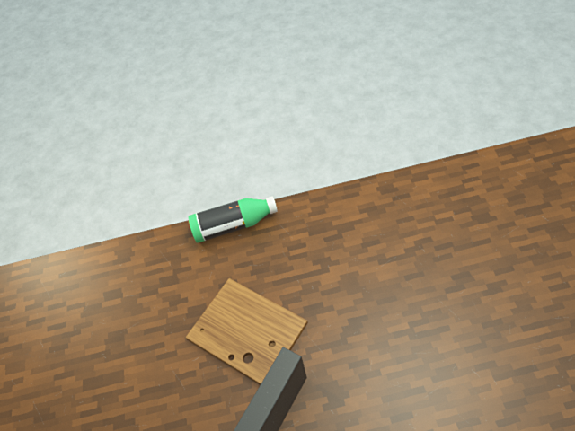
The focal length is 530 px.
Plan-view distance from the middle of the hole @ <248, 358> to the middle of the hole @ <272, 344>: 1.7 inches
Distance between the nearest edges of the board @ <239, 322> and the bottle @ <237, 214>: 3.4 inches
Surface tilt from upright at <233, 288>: 90 deg
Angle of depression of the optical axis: 55 deg
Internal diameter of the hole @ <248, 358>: 0.7 inches
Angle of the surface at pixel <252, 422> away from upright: 90 deg
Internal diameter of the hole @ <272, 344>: 0.5 inches
